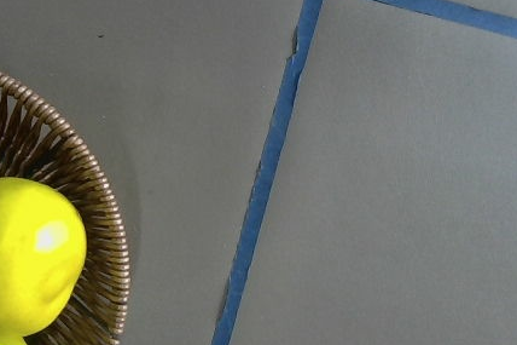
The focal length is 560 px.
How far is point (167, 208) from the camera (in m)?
0.322
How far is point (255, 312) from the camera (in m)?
0.330
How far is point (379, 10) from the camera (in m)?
0.308
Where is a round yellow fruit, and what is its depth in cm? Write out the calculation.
Pixel: (7, 239)
Opposite edges: (4, 178), (4, 333)
Apparent size = 333 − 178 = 155 px
Physical size ≈ 7.2 cm
Distance = focal length × physical size ÷ apparent size = 560 × 7.2 ÷ 155 = 26.0 cm
